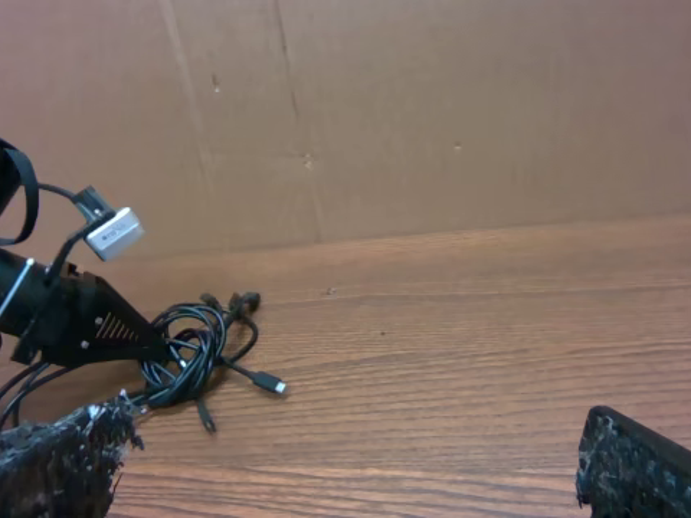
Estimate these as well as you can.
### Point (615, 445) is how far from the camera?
8.2 centimetres

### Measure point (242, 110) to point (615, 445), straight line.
59.6 centimetres

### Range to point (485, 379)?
36.3 centimetres

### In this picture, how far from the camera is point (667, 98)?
51.7 centimetres

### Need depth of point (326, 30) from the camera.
54.7 centimetres

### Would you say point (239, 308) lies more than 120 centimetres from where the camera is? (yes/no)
no

